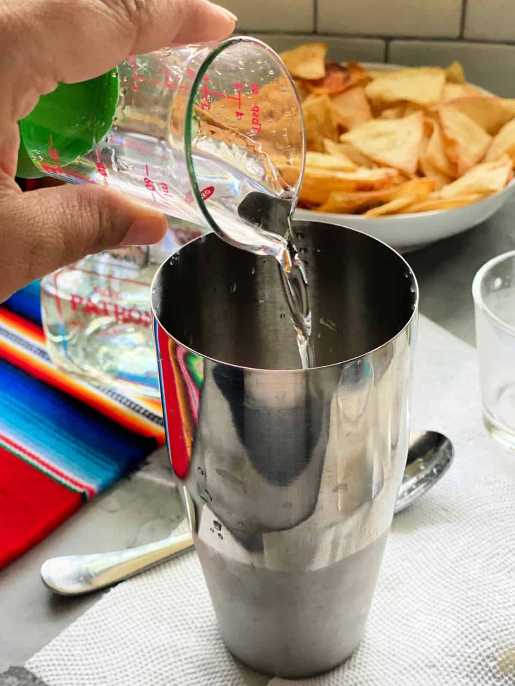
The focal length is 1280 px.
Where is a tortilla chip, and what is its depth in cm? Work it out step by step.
Position in the image: (376, 196)
Edges: (319, 209), (434, 185)
Span in the image = √((434 - 319)² + (209 - 185)²) = 117 px
Actual span ≈ 5.2 cm
Depth = focal length × actual span / span in the image = 1280 × 5.2 / 117 = 56.9 cm
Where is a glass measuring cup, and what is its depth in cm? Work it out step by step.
Position in the image: (183, 137)
Edges: (24, 118), (304, 151)
Span in the image = √((304 - 24)² + (151 - 118)²) = 282 px
Actual span ≈ 8.9 cm
Depth = focal length × actual span / span in the image = 1280 × 8.9 / 282 = 40.4 cm
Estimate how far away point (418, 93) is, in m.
0.632
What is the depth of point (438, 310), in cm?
58.5
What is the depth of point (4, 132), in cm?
36.9
